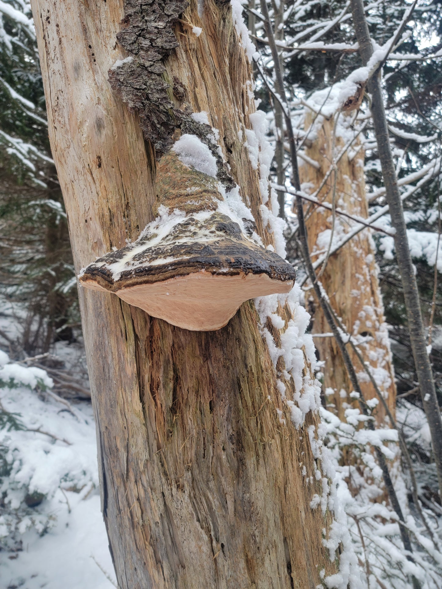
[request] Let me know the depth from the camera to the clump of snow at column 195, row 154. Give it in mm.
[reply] 468 millimeters
